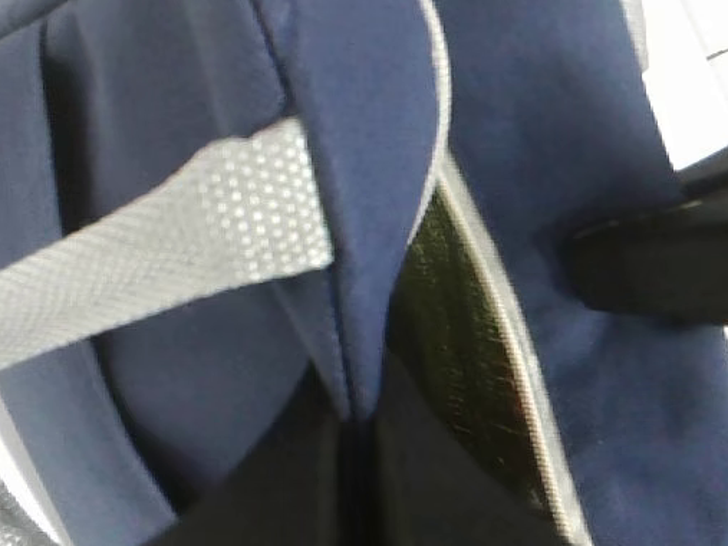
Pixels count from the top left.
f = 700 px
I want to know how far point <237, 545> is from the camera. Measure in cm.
6.5
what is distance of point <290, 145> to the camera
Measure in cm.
8.8
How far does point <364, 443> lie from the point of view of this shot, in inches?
3.8
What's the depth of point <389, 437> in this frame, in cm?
9.0
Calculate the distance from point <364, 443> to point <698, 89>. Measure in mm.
551
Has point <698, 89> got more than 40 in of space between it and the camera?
no
